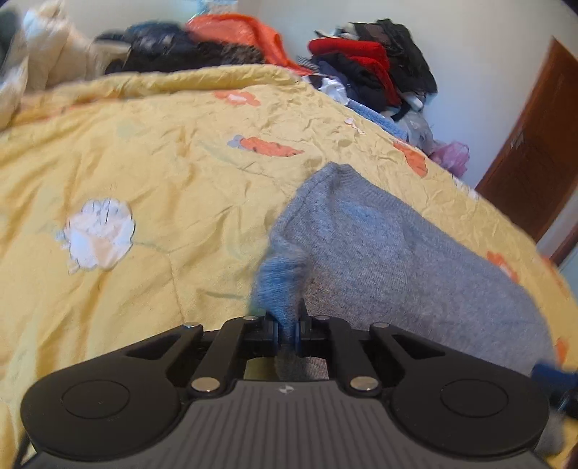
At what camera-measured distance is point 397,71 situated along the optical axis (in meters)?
1.459

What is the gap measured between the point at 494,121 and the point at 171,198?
8.238ft

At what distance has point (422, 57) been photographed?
1.556 meters

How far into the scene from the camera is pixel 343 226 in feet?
0.754

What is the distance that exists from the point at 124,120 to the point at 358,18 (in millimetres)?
2464

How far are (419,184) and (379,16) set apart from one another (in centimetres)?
223.1

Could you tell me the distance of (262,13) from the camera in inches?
80.68

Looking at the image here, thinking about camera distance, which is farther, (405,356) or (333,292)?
(333,292)

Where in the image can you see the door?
(535, 162)

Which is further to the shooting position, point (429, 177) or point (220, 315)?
point (429, 177)

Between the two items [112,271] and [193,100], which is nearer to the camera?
[112,271]

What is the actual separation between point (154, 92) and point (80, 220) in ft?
1.127

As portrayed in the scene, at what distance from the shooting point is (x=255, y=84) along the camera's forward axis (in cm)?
54.7

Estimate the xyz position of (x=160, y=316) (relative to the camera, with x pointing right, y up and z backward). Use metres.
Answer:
(-0.069, -0.042, -0.135)

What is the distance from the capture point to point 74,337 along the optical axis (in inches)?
4.09

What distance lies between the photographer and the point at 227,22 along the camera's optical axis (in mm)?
730

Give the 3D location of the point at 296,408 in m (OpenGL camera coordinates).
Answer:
(0.003, -0.037, -0.052)

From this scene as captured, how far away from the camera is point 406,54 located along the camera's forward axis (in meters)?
1.403
